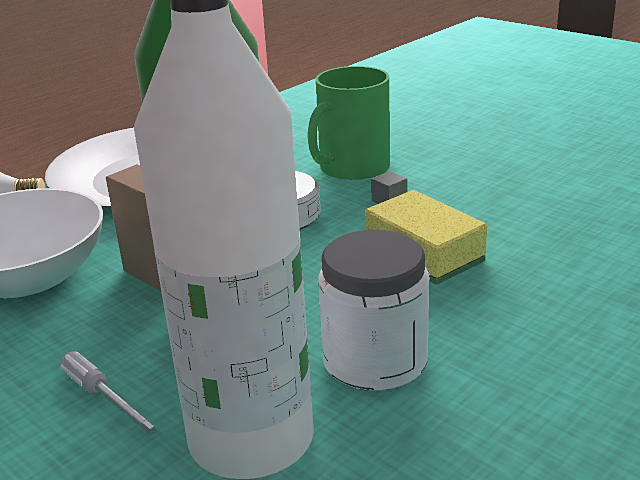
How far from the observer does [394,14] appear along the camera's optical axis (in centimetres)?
422.2

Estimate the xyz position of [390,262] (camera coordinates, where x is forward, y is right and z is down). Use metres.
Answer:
(0.578, 0.049, 0.016)

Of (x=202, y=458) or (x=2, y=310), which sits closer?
(x=202, y=458)

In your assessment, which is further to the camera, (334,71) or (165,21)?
(334,71)

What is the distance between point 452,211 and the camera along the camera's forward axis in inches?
30.16

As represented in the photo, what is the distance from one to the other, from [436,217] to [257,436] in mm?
313

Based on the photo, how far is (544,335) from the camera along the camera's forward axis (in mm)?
658

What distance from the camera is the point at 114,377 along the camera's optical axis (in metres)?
0.638

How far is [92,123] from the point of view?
3056 millimetres

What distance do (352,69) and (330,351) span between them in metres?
0.441

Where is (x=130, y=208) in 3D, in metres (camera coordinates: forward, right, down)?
(0.721, -0.165, -0.028)

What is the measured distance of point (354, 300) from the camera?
0.569 meters

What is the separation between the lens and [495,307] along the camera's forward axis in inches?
27.37

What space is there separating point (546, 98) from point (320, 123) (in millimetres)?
374

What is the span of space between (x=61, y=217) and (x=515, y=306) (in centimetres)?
44.6

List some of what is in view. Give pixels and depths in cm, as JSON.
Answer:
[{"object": "screwdriver", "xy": [98, 385], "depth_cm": 61.1}, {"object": "cube", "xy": [387, 187], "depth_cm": 85.0}]

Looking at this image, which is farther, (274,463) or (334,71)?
(334,71)

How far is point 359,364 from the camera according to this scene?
592 mm
